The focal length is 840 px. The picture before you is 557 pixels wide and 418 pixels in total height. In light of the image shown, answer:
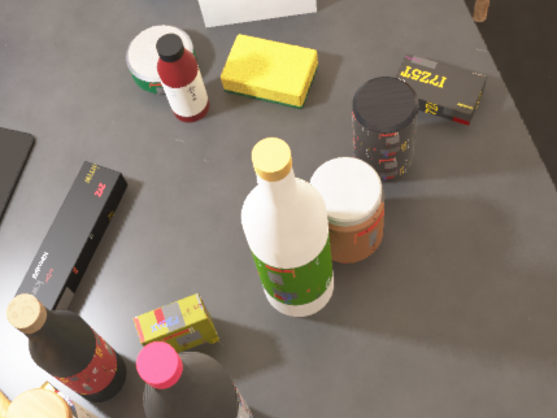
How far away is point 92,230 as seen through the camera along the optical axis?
3.077 feet

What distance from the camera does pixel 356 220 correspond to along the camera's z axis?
82.8 cm

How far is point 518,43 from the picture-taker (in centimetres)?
186.5

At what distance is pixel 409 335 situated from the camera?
89.1 centimetres

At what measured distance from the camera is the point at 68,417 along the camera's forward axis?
74.6cm

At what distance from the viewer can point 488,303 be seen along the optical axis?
89.8 cm

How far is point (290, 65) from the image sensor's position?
1.002 m

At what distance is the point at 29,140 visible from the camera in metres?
1.024

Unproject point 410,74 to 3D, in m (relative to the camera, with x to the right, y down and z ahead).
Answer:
(0.152, -0.155, 0.990)

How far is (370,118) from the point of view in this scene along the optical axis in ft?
2.825

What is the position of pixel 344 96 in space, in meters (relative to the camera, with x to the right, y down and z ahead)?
(0.078, -0.134, 1.016)

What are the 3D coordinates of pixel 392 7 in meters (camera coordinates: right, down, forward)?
(0.141, -0.251, 1.062)
